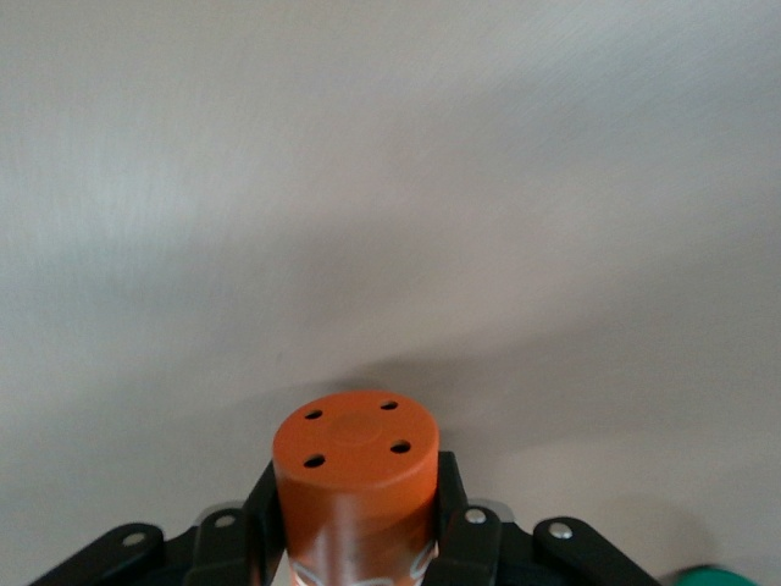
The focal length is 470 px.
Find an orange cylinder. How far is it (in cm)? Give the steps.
Position in the image: (356, 451)
Opposite edges: (278, 488), (436, 488)
Size in pixels = 436 - 278 = 158 px
True size ≈ 4.0 cm
Distance from the camera = focal length × true size / size in pixels = 470 × 4.0 / 158 = 11.9 cm
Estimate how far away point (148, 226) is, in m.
0.154
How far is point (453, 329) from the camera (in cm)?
16.2
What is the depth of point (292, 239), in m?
0.154
